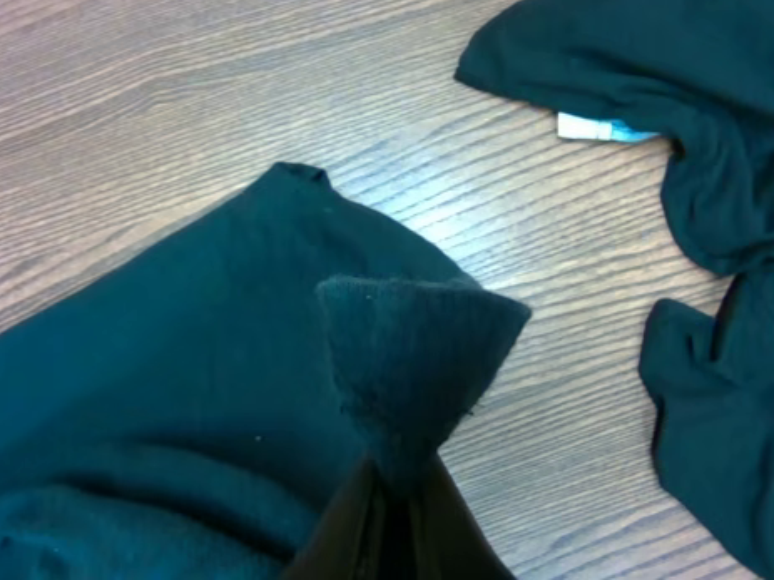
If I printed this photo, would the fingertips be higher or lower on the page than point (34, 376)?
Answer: lower
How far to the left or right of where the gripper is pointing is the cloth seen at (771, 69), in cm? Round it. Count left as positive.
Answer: -23
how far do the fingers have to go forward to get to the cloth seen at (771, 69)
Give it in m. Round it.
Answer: 0.29
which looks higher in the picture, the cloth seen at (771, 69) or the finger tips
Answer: the cloth seen at (771, 69)
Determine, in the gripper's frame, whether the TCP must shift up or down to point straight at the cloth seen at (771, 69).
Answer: up
